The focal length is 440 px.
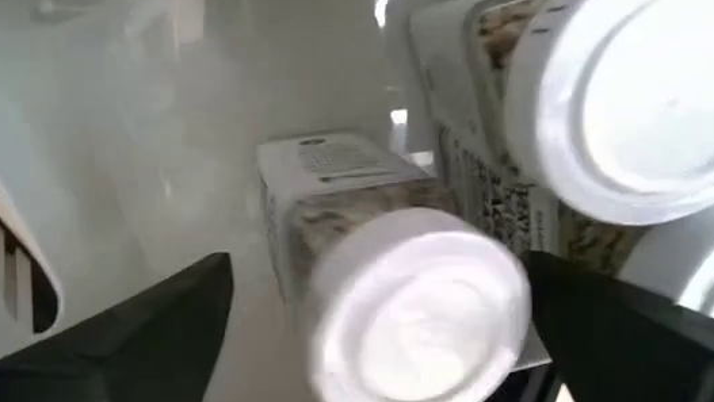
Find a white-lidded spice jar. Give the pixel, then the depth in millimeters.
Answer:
(422, 316), 79 millimeters

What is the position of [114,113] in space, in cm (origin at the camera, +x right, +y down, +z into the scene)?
(-9.8, -3.5, 17.2)

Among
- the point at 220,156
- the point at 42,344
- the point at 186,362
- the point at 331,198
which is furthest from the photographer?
the point at 220,156

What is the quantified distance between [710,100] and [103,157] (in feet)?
0.64

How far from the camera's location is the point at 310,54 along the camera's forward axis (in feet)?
0.56

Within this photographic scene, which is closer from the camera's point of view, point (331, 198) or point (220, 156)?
point (331, 198)

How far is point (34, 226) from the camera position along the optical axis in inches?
7.35

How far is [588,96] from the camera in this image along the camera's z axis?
0.07m

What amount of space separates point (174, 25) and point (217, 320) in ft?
0.40

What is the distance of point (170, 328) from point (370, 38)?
133 mm

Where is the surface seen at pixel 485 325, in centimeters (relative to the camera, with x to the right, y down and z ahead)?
(2.5, 2.4, 8.6)

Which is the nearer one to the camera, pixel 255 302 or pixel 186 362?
pixel 186 362

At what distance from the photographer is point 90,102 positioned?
17.0 centimetres

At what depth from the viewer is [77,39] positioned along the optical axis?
16.2 cm

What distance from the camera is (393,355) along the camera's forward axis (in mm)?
80

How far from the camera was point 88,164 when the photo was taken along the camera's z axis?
179 millimetres

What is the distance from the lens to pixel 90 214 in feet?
0.61

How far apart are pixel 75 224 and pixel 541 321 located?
188 mm
